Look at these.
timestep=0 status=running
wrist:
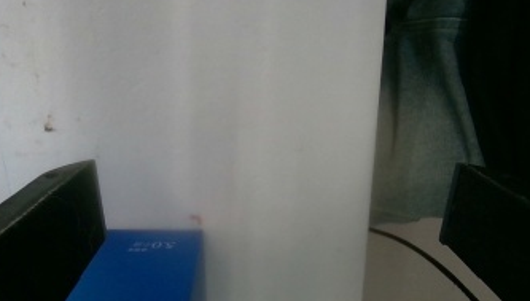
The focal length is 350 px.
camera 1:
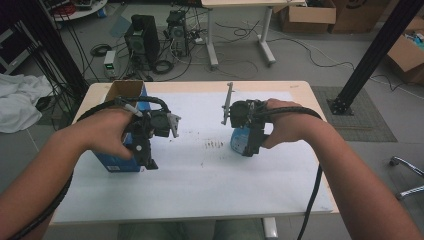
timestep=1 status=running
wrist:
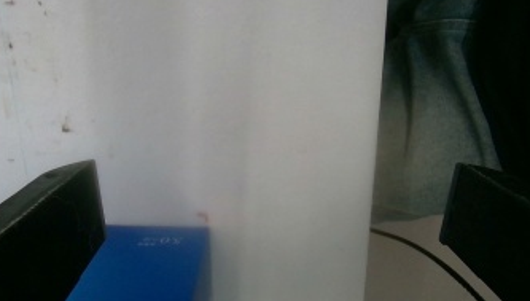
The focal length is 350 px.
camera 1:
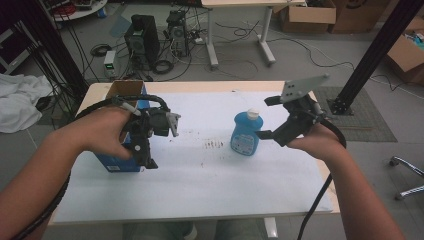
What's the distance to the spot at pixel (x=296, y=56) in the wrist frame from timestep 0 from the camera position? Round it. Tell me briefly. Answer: Maybe 0.27 meters.
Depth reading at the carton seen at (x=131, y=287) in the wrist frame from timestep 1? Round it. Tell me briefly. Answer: Roughly 0.21 meters from the viewpoint.
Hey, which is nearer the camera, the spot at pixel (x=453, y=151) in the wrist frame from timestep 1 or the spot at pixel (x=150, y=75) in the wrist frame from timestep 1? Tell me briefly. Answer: Should be the spot at pixel (x=150, y=75) in the wrist frame from timestep 1.
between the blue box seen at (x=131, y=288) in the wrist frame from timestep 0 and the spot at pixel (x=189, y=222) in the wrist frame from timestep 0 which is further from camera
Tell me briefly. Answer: That would be the spot at pixel (x=189, y=222) in the wrist frame from timestep 0.
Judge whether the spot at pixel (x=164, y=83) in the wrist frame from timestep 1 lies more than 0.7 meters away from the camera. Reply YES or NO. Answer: NO
